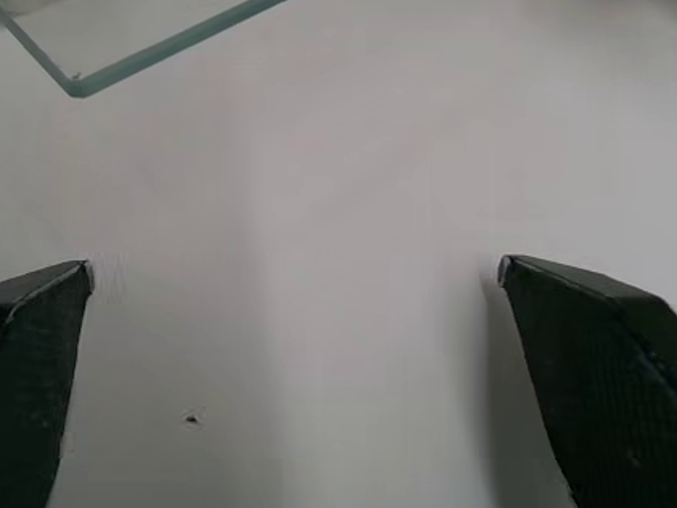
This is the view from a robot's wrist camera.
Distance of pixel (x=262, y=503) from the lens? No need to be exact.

Estimated at 9 centimeters.

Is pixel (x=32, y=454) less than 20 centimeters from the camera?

Yep

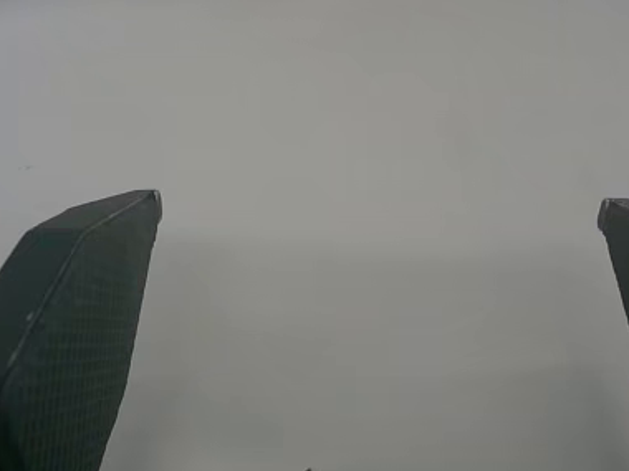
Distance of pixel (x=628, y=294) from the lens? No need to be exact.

Estimated at 9 centimeters.

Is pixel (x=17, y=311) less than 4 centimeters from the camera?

Nope

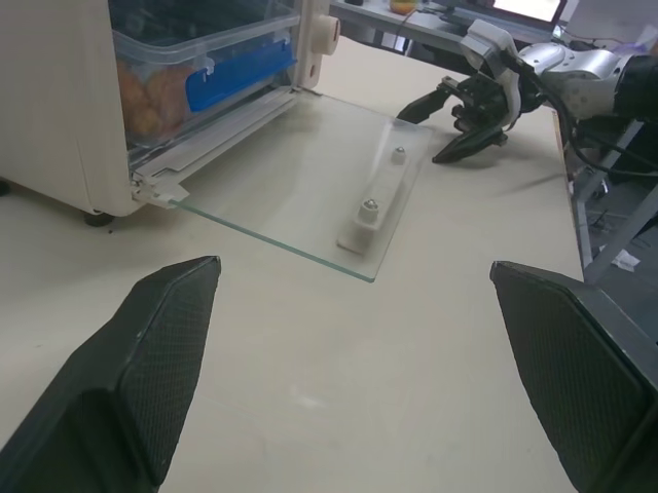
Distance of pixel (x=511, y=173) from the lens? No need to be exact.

Estimated at 42 centimeters.

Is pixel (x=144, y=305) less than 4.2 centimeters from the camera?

Nope

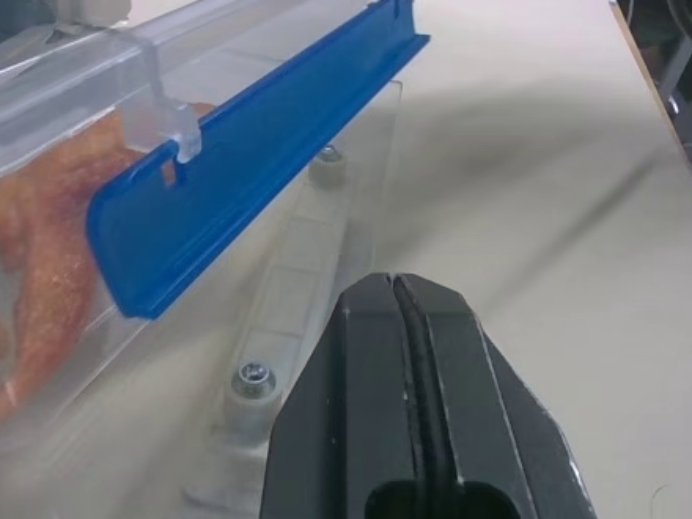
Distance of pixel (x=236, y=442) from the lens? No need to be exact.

Estimated at 16 centimeters.

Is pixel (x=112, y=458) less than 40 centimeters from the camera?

Yep

